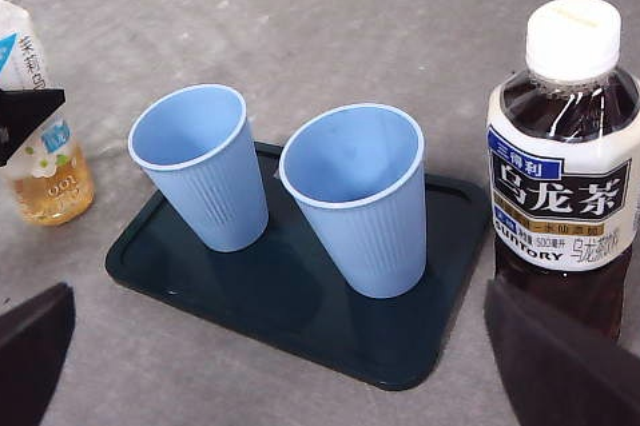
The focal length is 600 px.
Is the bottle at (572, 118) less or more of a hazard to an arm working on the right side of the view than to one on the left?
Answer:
more
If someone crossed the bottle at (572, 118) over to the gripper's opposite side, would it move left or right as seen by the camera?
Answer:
left
